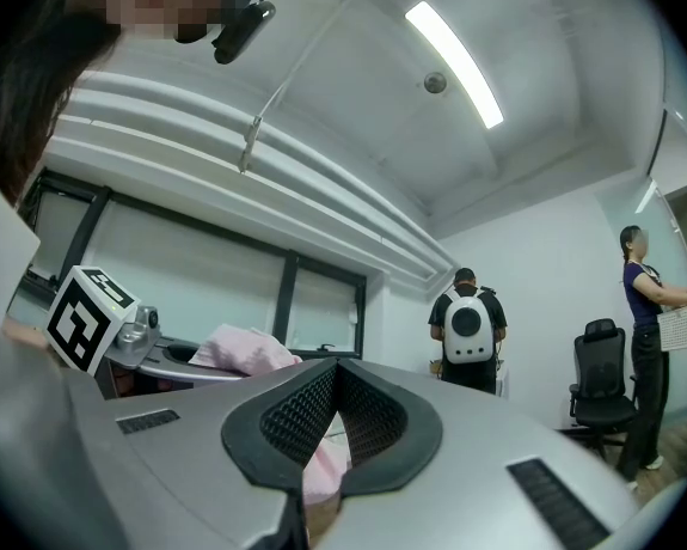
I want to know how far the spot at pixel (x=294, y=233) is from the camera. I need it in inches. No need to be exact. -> about 51 in
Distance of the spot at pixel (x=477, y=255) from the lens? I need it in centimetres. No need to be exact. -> about 203 cm
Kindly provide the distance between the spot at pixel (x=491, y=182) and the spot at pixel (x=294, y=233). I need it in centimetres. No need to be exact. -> about 276 cm
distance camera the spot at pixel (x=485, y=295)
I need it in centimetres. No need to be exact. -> about 110 cm
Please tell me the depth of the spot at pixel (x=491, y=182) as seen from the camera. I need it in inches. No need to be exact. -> about 78 in
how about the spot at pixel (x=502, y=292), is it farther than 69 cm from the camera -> yes
